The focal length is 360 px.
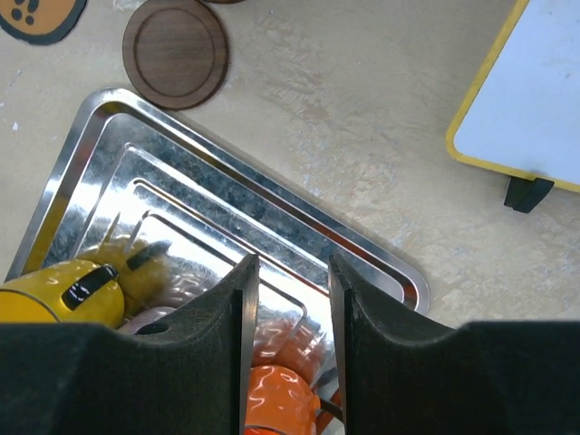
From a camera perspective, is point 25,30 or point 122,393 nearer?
point 122,393

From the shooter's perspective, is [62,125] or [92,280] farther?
[62,125]

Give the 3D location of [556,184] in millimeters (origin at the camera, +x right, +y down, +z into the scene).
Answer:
(198, -29, 266)

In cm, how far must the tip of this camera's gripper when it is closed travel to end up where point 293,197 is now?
15.8

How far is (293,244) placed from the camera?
1.053ft

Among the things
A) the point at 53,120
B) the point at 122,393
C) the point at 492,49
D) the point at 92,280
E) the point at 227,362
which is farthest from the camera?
the point at 53,120

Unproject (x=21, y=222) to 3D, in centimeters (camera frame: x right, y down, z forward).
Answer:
(-26.6, 0.0, 34.0)

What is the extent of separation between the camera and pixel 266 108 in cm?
30.1

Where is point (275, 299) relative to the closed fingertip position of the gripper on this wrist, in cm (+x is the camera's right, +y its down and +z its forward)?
(-1.9, 5.6, 18.4)

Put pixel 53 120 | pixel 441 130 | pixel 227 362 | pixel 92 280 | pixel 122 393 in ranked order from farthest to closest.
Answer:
pixel 53 120 → pixel 441 130 → pixel 92 280 → pixel 227 362 → pixel 122 393

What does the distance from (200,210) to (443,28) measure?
0.825ft

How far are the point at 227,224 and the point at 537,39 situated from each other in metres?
0.259

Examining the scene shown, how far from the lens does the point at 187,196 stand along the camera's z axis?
1.051 ft

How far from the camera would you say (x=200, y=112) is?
30.6 cm

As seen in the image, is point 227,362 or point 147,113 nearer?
point 227,362

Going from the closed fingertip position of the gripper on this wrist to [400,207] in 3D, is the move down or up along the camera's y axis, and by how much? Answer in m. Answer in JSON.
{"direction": "up", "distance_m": 0.028}

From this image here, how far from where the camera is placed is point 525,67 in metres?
0.217

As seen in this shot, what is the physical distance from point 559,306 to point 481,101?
0.206 meters

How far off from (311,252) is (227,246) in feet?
0.251

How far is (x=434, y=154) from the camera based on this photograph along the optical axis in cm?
29.6

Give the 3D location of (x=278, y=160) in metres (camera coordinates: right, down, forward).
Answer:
(-0.015, -0.053, 0.308)

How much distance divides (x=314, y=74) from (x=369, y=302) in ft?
0.804

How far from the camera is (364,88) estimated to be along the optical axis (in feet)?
0.955

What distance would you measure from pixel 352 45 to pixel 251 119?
0.102 metres

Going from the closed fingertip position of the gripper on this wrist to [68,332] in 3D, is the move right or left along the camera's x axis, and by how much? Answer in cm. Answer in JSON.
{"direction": "left", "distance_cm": 2.1}

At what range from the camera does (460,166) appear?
296 mm

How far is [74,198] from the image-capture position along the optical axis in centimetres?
33.0
